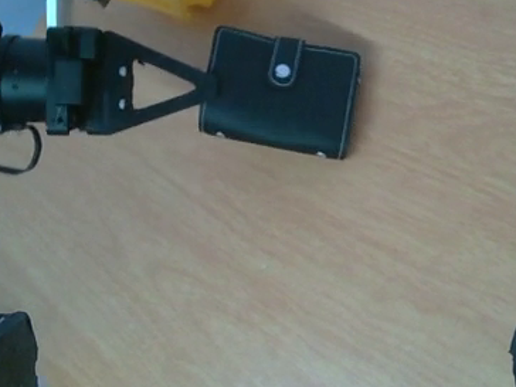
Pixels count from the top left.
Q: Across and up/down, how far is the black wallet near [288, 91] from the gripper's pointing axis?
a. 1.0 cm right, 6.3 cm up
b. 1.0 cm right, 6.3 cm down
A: b
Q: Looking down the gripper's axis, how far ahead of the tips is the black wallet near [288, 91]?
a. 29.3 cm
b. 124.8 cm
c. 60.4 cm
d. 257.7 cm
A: a
